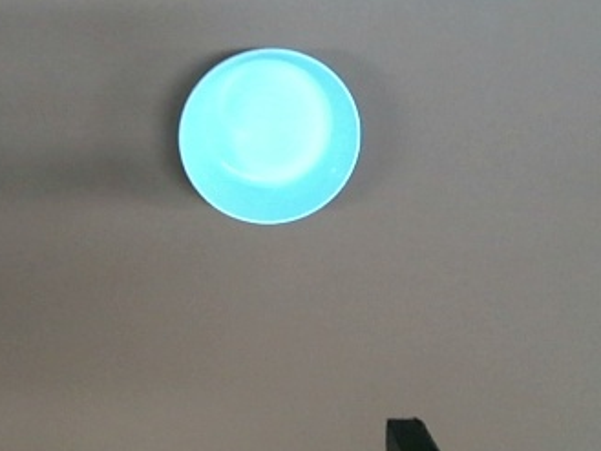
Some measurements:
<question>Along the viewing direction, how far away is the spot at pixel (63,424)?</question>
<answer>58 centimeters</answer>
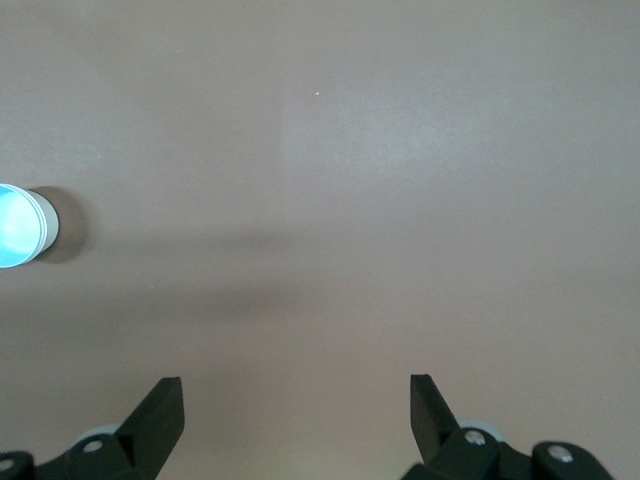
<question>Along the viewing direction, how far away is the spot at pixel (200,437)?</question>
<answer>66 centimeters</answer>
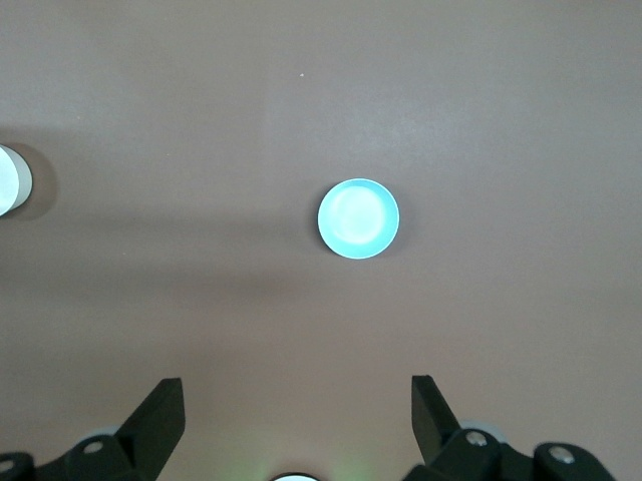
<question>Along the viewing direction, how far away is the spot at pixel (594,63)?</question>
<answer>57 centimeters</answer>
